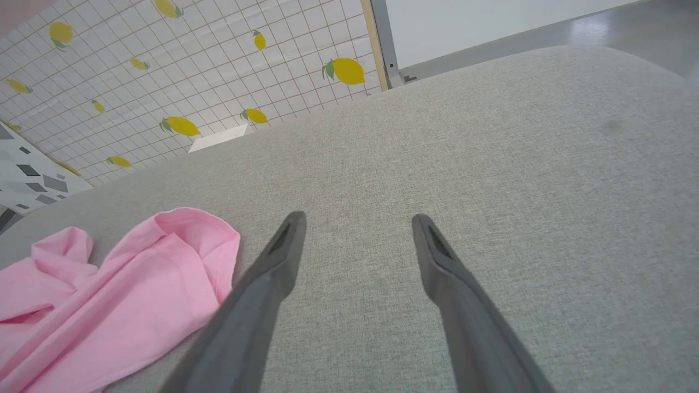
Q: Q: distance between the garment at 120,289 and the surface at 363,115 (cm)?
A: 29 centimeters
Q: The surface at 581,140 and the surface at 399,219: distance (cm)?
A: 16 centimeters
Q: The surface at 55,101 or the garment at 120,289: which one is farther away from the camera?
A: the surface at 55,101
